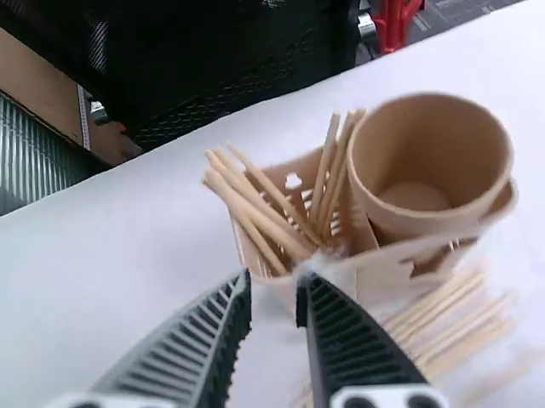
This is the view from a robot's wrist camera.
farther target (the spot at column 271, row 32, the spot at column 451, row 12): the spot at column 451, row 12
farther target (the spot at column 445, row 318, the spot at column 56, row 295): the spot at column 56, row 295
farther target (the spot at column 172, row 240, the spot at column 455, row 331): the spot at column 172, row 240
the spot at column 218, row 228 depth (from camera): 379 millimeters
real distance the spot at column 455, row 331 to the spot at column 218, row 228: 224 millimeters
measured distance the spot at column 451, row 12 to the spot at column 56, row 295: 1540 millimeters
